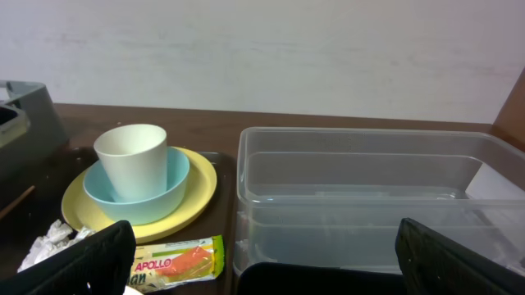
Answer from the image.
Input: In the frame, are the gripper jaws left or right of the light blue bowl seen at (x=141, y=212)?
Output: right
Input: Suppose the gripper extends 300 millimeters forward. Do the fingertips end up beyond the point level with the snack wrapper?
Output: yes
Input: When the yellow plate seen at (x=83, y=214) is moved to the snack wrapper, does it go right or left in the photo?
Output: right
Input: Measured from the camera's view, what's the offset of the light blue bowl seen at (x=141, y=212) from the white cup seen at (x=130, y=147) in left/right, up/down and forward/back? A rough figure will do.
Output: right by 29 millimeters, then down by 71 millimeters, then back by 34 millimeters
Input: To drag the snack wrapper across to the white cup, does it go up or down in the image?
Output: up
Input: Ignoring left and right, is the yellow plate seen at (x=83, y=214) up or down from the snack wrapper in the picture?
Output: up
